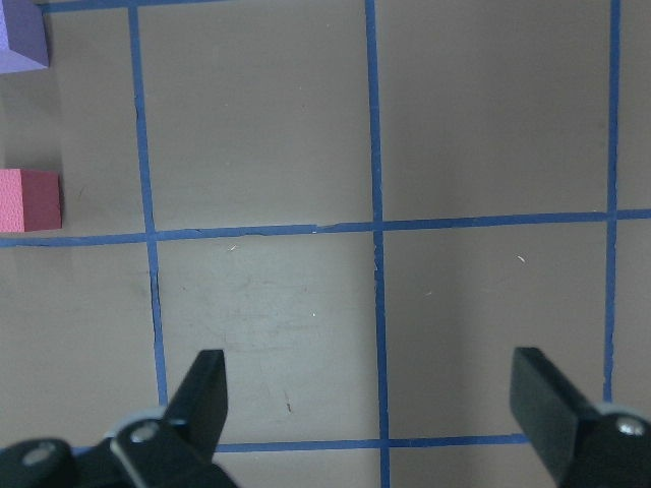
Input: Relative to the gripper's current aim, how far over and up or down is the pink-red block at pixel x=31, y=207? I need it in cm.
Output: 31.3 cm to the left and 0.9 cm up, then it's aligned.
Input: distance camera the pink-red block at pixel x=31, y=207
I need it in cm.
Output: Roughly 46.0 cm.
